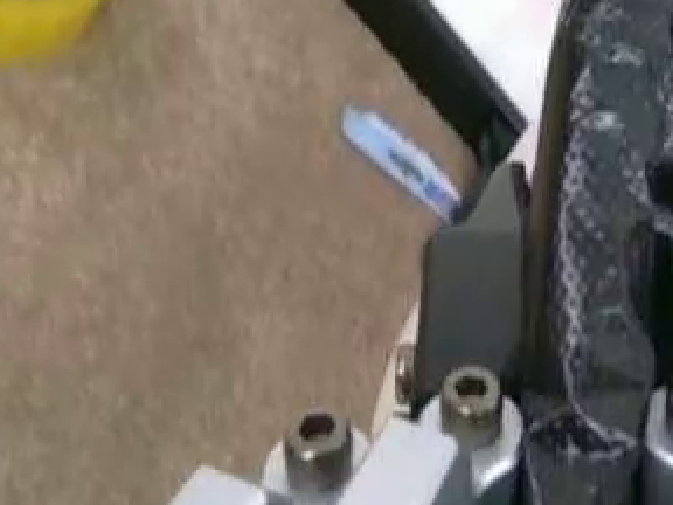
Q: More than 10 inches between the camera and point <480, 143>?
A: yes
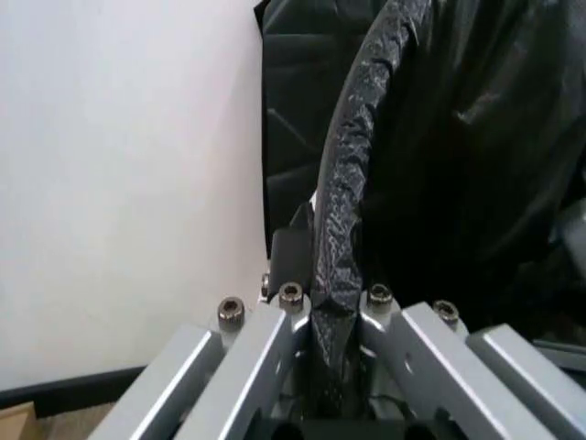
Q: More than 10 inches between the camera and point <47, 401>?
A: yes
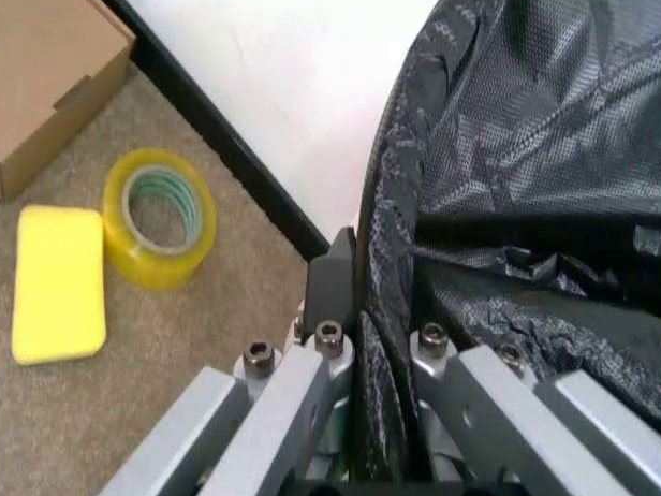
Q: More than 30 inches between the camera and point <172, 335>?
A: no
